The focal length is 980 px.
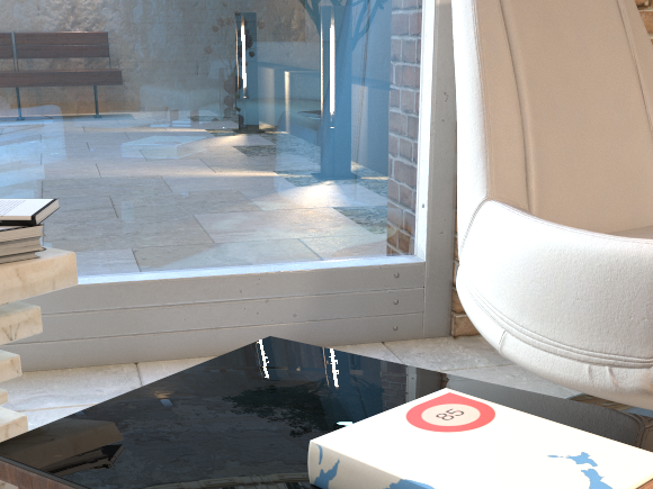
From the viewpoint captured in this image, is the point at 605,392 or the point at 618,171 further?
the point at 618,171

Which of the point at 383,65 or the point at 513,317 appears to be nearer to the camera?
the point at 513,317

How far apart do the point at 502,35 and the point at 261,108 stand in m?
0.70

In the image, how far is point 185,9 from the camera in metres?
2.55

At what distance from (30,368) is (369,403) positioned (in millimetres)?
1443

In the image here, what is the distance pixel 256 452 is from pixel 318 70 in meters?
1.62

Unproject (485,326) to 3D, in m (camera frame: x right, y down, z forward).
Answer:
(0.31, 0.16, 1.94)

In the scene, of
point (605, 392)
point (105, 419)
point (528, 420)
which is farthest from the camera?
point (605, 392)

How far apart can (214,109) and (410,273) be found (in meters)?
0.70

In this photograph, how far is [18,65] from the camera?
2.47 metres

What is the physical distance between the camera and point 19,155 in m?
2.51

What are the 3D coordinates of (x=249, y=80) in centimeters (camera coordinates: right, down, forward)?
(-20, -42, 263)

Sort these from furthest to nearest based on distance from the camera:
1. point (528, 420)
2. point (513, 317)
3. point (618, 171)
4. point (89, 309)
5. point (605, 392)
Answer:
point (89, 309) > point (618, 171) > point (513, 317) > point (605, 392) > point (528, 420)

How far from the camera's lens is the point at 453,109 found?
8.93 ft

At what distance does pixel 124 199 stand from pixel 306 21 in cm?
65

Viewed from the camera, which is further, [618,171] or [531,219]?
[618,171]

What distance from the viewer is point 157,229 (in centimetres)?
264

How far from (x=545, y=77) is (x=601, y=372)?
862 millimetres

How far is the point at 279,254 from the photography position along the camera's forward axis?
274cm

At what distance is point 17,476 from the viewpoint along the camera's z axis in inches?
47.2

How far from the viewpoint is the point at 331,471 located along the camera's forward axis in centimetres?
109

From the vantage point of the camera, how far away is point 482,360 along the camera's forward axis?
8.68 feet

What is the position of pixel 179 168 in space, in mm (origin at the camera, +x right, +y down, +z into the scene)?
(-385, -195, 2625)
